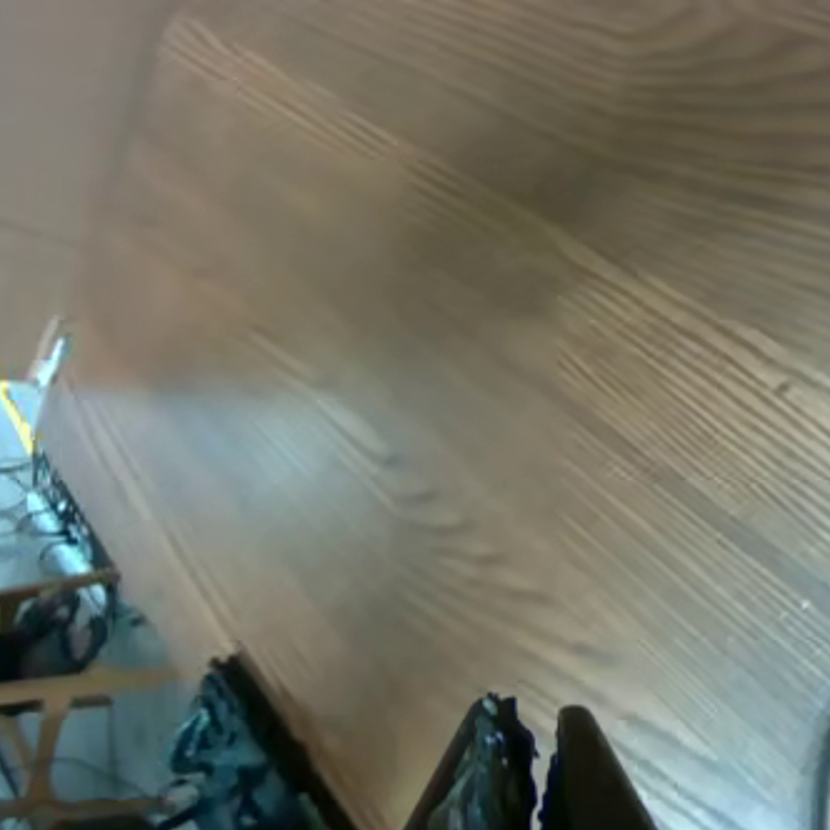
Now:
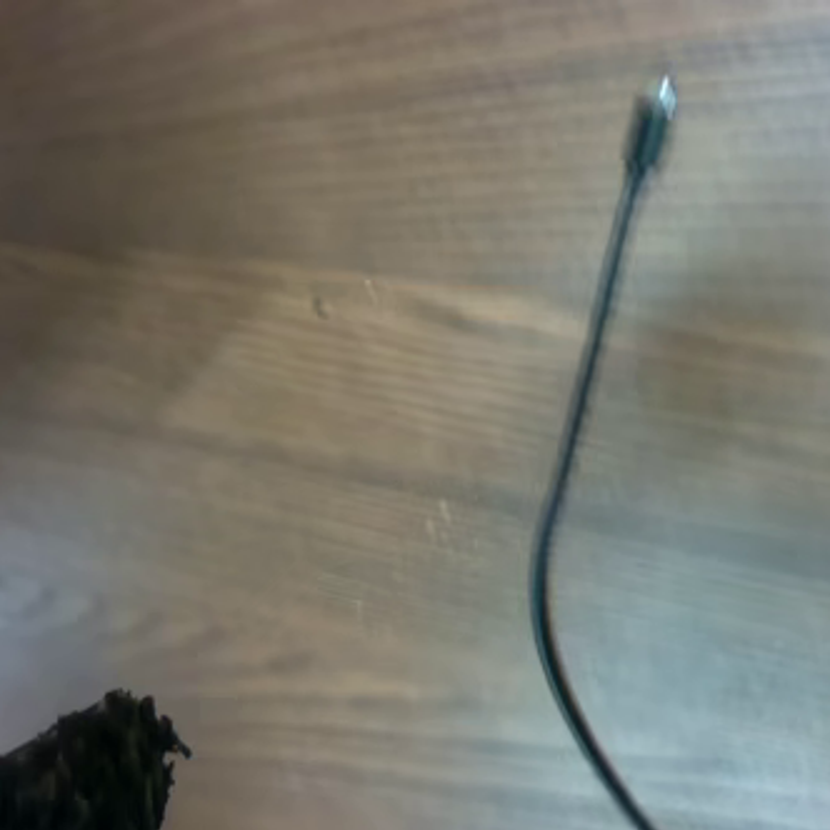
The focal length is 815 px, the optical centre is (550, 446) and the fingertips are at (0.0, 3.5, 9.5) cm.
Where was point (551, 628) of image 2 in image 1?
out of view
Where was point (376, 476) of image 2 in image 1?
[756, 548]
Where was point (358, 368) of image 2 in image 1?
[790, 455]
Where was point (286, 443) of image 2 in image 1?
[691, 481]
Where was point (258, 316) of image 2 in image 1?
[724, 372]
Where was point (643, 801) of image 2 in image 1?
out of view
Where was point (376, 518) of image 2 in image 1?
[735, 583]
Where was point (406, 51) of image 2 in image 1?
out of view
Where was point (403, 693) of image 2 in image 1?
[677, 734]
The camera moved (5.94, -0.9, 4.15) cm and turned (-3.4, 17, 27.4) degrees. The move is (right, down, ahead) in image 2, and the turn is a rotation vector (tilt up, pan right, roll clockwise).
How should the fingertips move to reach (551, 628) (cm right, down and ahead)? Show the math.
Match in image 1: out of view, so can't triangulate
Depth ≈ 31.1 cm
Right of the camera = (x - centre x) * depth / focal length = (551 - 550) * 31.1 / 815 = 0.0 cm
Down from the camera = (y - centre y) * depth / focal length = (628 - 446) * 31.1 / 815 = 6.9 cm
Offset = (right, down, depth) - fingertips = (0.0, 6.9, 31.1) - (0.0, 3.5, 9.5) = (0.0, 3.4, 21.6) cm
Would the fingertips close on that exact spot? no
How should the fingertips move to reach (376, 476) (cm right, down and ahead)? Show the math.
Match in image 1: (756, 548)
Lens distortion: small
Without the rotation = (756, 548) rotated by (3.4, -17, -27.4) degrees = (530, 452)
Parallax in x = 530 - 376 = 154 px
Pixels from centre = 530 - 550 = -20 px
Depth = (focal length * move right - pixels from centre * move ahead) / parallax = (815 * 5.94 - (-20) * 4.15) / 154 = (4841.1 - (-83)) / 154 = 4924.1 / 154 = 32.0 cm
Right of the camera = (x - centre x) * depth / focal length = (376 - 550) * 32.0 / 815 = -6.8 cm
Down from the camera = (y - centre y) * depth / focal length = (476 - 446) * 32.0 / 815 = 1.2 cm
Offset = (right, down, depth) - fingertips = (-6.8, 1.2, 32.0) - (0.0, 3.5, 9.5) = (-6.8, -2.3, 22.5) cm
Would the fingertips close on that exact spot? no
